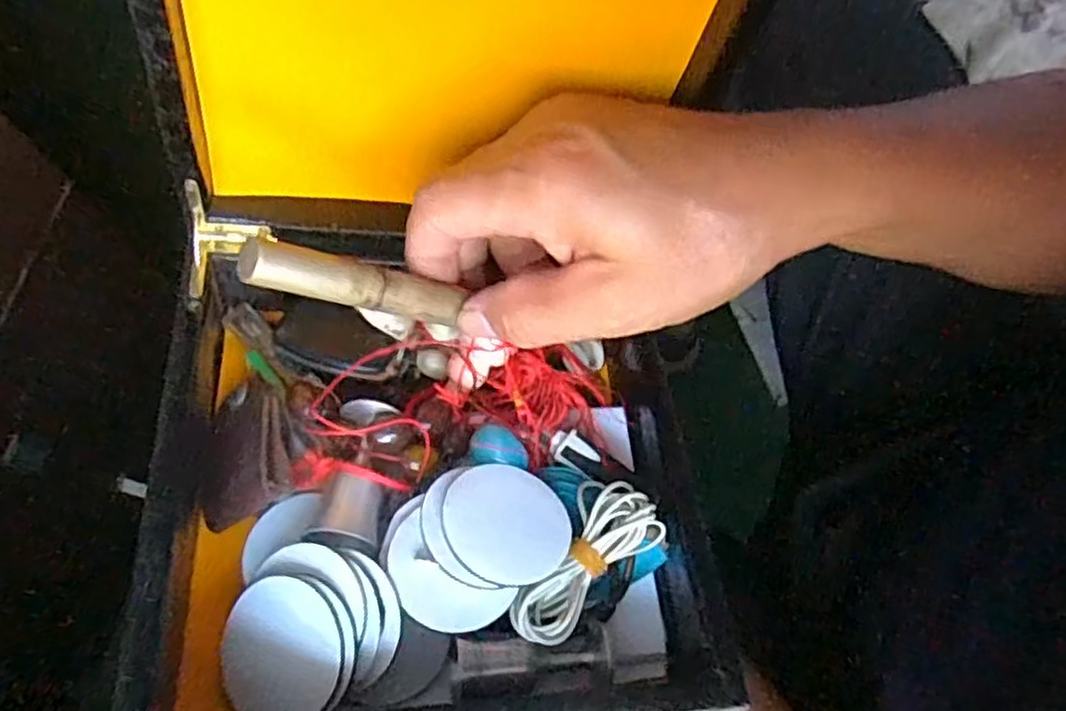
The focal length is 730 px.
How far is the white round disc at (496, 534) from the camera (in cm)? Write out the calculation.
Endpoints: (420, 526), (572, 526)
Real span ≈ 5.6 cm
Span in the image = 572 − 420 = 152 px
Depth = focal length × real span / span in the image = 730 × 5.6 / 152 = 26.9 cm
